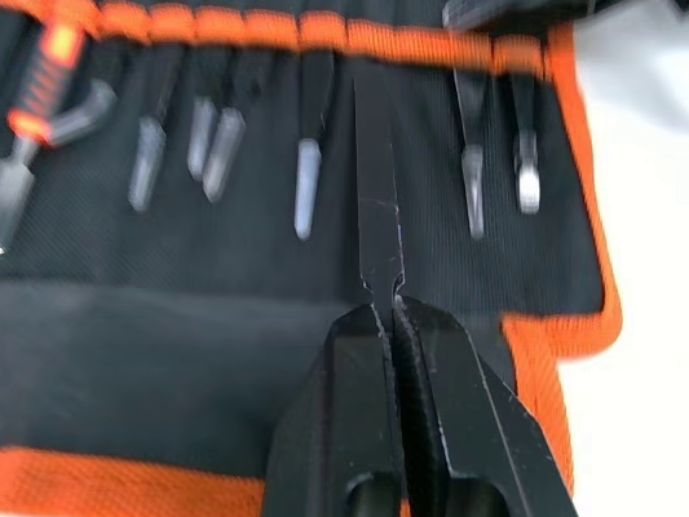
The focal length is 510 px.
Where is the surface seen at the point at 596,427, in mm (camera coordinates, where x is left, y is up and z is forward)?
(-61, -41, 123)

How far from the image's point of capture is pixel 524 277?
0.138 meters

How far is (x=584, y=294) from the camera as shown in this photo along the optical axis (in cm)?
13.6

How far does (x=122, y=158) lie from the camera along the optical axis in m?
0.141

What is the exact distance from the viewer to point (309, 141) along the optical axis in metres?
0.144

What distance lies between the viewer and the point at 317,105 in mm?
150

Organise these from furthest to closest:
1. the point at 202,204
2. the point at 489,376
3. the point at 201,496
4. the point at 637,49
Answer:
the point at 637,49, the point at 202,204, the point at 201,496, the point at 489,376

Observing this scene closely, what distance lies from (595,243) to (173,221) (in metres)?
0.116

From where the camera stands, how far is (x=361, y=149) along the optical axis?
135 millimetres

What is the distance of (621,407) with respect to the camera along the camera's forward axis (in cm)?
12.5

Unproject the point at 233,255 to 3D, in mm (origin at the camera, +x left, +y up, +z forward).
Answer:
(28, 1, 129)

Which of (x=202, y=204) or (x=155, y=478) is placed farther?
(x=202, y=204)

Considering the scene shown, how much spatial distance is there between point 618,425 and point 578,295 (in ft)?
0.112

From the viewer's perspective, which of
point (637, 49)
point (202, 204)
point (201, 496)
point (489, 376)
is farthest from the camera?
point (637, 49)

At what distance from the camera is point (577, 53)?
0.588 ft

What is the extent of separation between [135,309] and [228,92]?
7.1 centimetres

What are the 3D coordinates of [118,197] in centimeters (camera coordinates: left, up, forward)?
(6.0, 1.6, 13.5)

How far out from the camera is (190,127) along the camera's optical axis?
5.73 inches

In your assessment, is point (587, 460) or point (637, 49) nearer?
point (587, 460)

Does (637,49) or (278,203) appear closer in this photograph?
(278,203)

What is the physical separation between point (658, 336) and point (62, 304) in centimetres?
15.2

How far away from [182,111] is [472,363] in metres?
0.116

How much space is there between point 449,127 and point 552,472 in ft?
0.392
